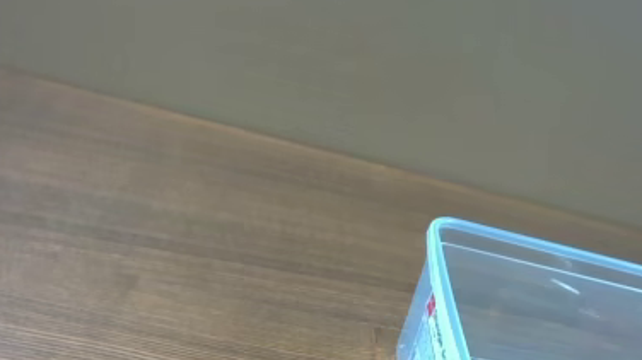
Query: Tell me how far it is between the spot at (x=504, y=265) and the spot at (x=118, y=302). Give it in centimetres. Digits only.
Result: 23.6
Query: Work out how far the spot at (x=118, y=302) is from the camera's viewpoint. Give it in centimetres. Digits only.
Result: 33.9
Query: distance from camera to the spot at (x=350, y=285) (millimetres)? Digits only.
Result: 413
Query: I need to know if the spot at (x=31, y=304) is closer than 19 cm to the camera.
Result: no
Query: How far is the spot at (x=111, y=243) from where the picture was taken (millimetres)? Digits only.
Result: 387
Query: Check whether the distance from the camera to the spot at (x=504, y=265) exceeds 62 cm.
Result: no
